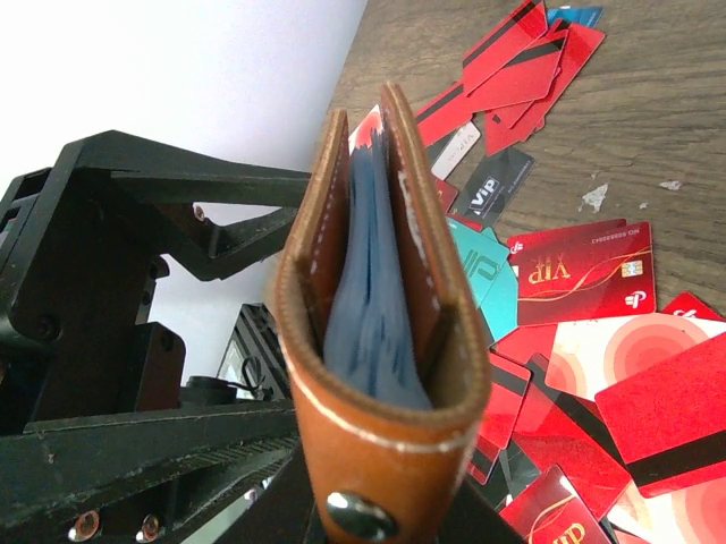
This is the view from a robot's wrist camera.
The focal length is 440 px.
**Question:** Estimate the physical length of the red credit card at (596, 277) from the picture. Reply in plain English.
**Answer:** Maybe 83 millimetres.

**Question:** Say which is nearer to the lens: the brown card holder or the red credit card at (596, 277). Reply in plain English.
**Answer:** The brown card holder is the nearer one.

